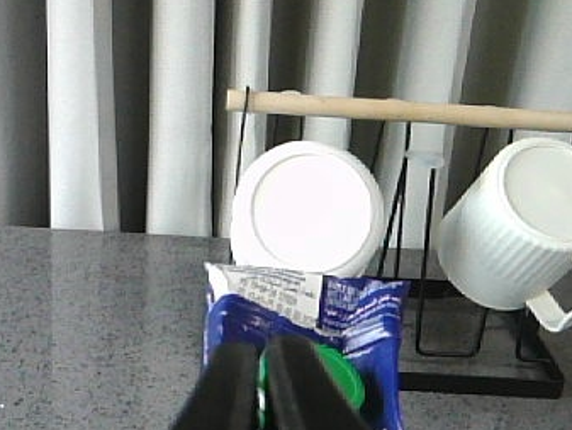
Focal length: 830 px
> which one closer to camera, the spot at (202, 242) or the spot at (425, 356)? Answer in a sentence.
Weighing the spot at (202, 242) against the spot at (425, 356) for camera distance, the nearer is the spot at (425, 356).
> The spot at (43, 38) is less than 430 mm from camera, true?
no
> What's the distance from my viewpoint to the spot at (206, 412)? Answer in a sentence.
The spot at (206, 412) appears at a camera distance of 91 mm.
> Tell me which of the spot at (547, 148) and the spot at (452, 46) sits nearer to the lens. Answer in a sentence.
Weighing the spot at (547, 148) against the spot at (452, 46) for camera distance, the nearer is the spot at (547, 148).
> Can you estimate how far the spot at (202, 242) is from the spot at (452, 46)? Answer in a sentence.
The spot at (452, 46) and the spot at (202, 242) sit about 260 mm from each other.
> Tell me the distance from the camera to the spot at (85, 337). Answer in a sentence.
Relative to the camera, the spot at (85, 337) sits at a depth of 569 mm.
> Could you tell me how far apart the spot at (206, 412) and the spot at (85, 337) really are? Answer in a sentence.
The vector from the spot at (206, 412) to the spot at (85, 337) has a length of 498 mm.
